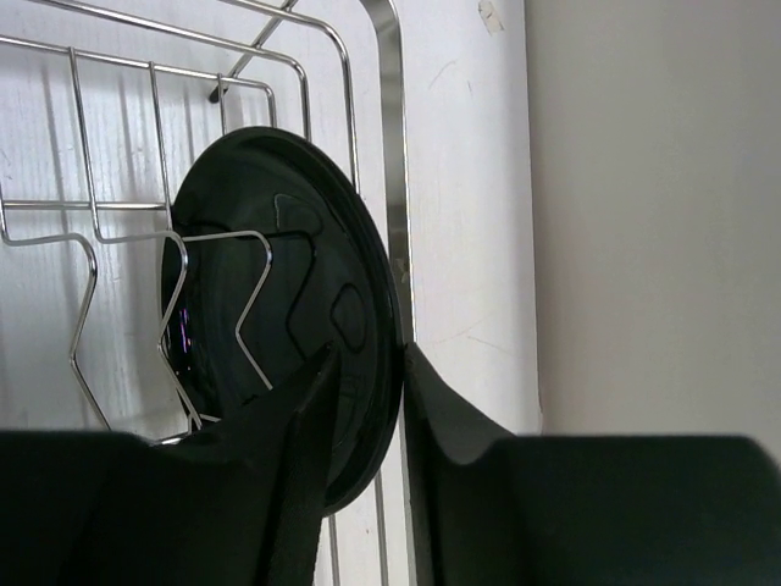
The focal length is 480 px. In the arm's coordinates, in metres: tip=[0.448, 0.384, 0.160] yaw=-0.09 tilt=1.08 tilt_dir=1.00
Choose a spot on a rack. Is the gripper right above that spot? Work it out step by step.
Rack: pixel (90, 198)
Going straight down, the gripper lands at: (370, 353)
Offset right in the picture: about -0.058 m
Offset up in the picture: about 0.060 m
Picture right, in the arm's axes = (cos(yaw), sin(yaw)) = (cos(-0.09), sin(-0.09)) = (0.996, -0.090)
Picture up, in the arm's axes = (-sin(yaw), cos(yaw)) = (0.090, 0.996)
Move = offset right * picture right + offset up * picture up = -0.058 * (0.996, -0.090) + 0.060 * (0.090, 0.996) = (-0.052, 0.065) m
New position = tip + move = (0.448, 0.384) + (-0.052, 0.065) = (0.396, 0.449) m
Length of the move = sqrt((-0.052)^2 + 0.065^2) = 0.083 m
Lined up (within 0.02 m)? 0.083 >= 0.02, so no
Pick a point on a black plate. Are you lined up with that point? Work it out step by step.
Black plate: pixel (261, 180)
Going straight down, the gripper lands at: (370, 353)
Offset right in the picture: about -0.016 m
Offset up in the picture: about 0.060 m
Picture right, in the arm's axes = (cos(yaw), sin(yaw)) = (cos(-0.09), sin(-0.09)) = (0.996, -0.090)
Picture up, in the arm's axes = (-sin(yaw), cos(yaw)) = (0.090, 0.996)
Move = offset right * picture right + offset up * picture up = -0.016 * (0.996, -0.090) + 0.060 * (0.090, 0.996) = (-0.011, 0.061) m
New position = tip + move = (0.448, 0.384) + (-0.011, 0.061) = (0.437, 0.445) m
Length of the move = sqrt((-0.011)^2 + 0.061^2) = 0.062 m
Lined up (within 0.02 m)? 0.062 >= 0.02, so no
